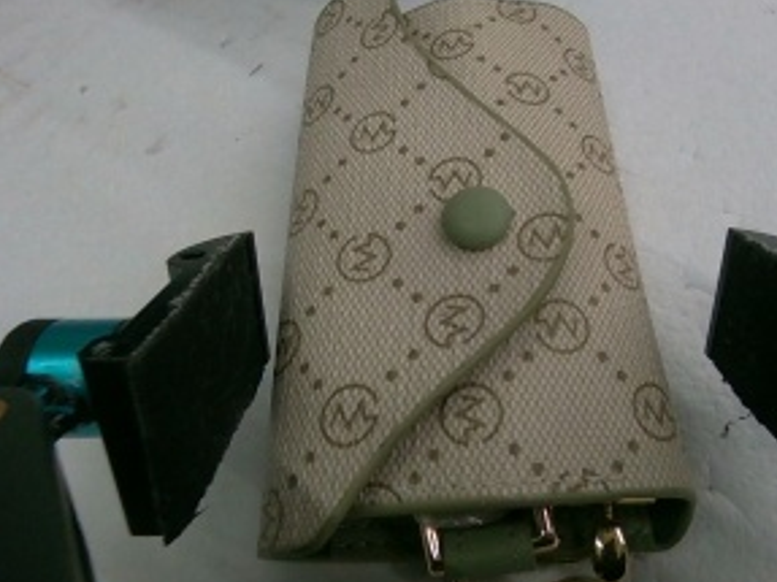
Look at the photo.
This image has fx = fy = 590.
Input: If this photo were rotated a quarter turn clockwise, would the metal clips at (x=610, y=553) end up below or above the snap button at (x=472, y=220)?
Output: below
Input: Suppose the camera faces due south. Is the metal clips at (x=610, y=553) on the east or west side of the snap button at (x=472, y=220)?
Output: west
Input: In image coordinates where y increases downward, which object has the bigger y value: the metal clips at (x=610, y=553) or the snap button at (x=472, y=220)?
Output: the metal clips
